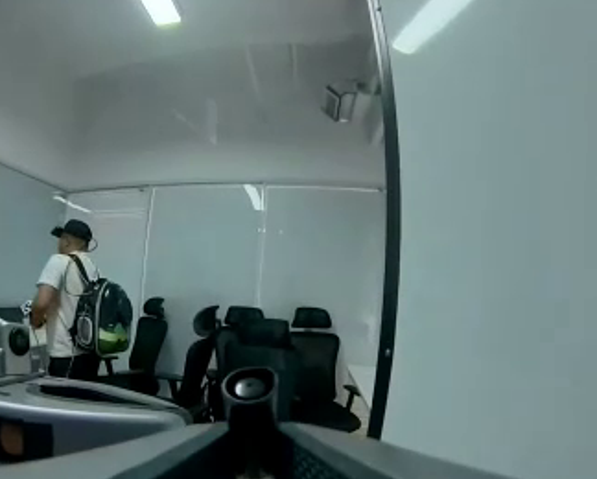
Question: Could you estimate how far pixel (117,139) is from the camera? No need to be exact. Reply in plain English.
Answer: 2.6 metres, roughly.

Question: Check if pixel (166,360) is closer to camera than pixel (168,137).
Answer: Yes

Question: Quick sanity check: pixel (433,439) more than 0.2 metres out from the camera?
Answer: No

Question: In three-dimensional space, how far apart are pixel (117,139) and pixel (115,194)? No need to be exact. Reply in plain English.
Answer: Roughly 0.6 metres in a straight line.

